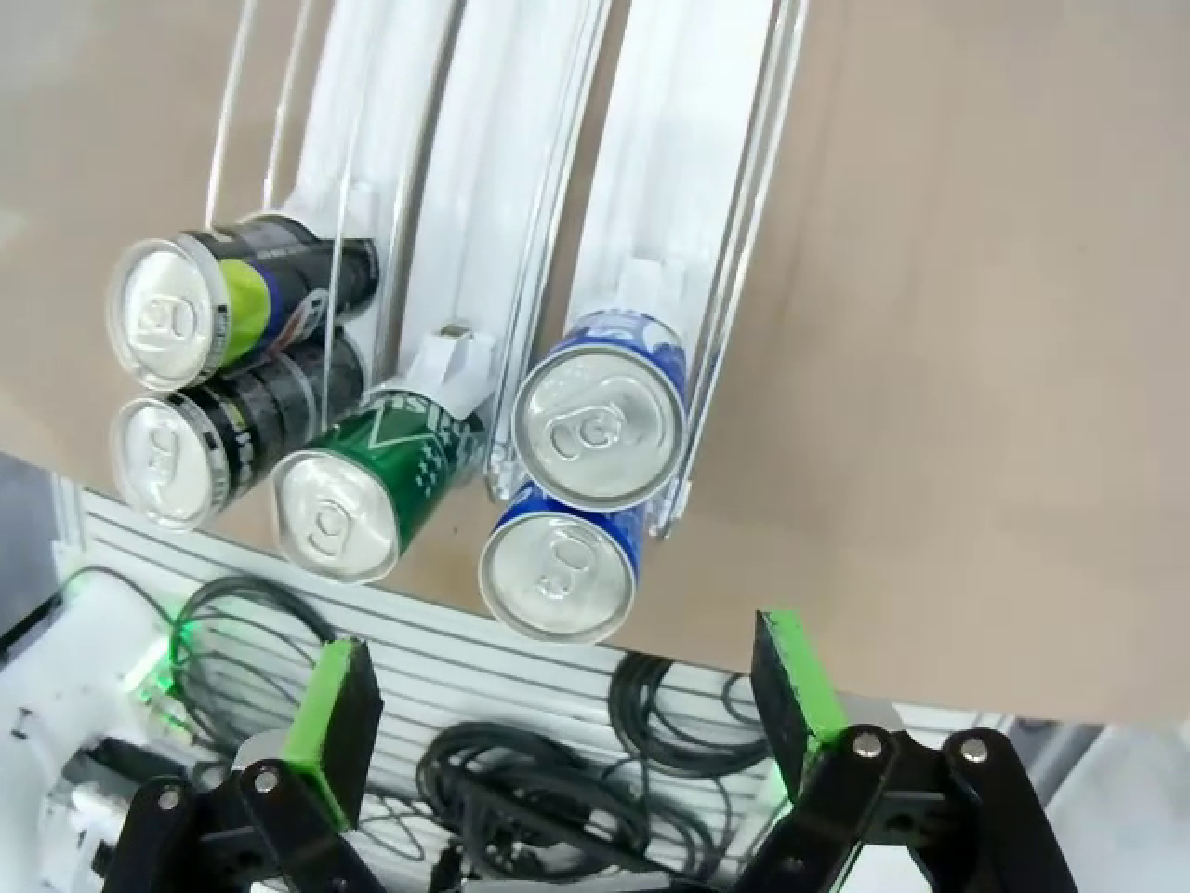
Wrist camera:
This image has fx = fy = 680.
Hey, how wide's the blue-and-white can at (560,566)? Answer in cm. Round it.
It's about 5 cm across.

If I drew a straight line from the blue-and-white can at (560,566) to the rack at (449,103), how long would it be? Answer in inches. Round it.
They're about 9 in apart.

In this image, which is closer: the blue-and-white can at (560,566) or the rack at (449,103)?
That's the blue-and-white can.

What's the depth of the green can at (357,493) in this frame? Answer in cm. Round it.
That's 21 cm.

